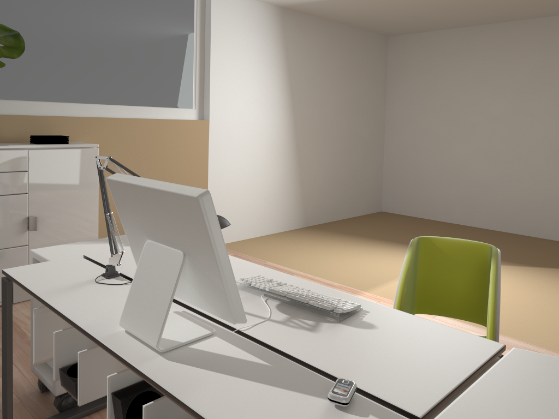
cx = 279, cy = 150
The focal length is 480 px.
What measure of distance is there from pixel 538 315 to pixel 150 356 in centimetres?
308

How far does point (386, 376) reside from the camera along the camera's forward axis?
114 cm

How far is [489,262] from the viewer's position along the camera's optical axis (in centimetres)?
198

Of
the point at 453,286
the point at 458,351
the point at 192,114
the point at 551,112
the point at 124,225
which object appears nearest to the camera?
the point at 458,351

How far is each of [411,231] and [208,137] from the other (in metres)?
2.83

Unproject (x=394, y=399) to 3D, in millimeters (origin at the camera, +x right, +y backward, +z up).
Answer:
(251, -1045, -543)

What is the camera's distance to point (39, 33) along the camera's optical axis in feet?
12.4

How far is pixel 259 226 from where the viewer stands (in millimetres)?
5473

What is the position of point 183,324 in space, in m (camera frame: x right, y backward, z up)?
(-0.28, -1.38, -0.50)

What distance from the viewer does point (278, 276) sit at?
1.87 metres

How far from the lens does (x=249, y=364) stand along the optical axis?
118 centimetres

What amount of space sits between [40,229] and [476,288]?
2.88 m

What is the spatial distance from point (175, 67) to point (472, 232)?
13.5 ft

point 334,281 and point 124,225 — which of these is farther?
point 334,281

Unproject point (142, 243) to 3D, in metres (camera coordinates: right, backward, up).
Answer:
(-0.41, -1.43, -0.28)

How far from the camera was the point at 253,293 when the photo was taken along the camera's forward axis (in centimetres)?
166

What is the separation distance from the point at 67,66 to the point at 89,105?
0.35m

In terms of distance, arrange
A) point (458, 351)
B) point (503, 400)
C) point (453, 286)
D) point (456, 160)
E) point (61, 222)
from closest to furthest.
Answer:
point (503, 400) → point (458, 351) → point (453, 286) → point (61, 222) → point (456, 160)

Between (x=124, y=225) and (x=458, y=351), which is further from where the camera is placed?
(x=124, y=225)

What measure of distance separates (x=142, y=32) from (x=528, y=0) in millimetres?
3903

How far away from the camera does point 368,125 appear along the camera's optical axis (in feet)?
22.7

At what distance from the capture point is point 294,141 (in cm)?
582

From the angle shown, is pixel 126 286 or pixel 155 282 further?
pixel 126 286
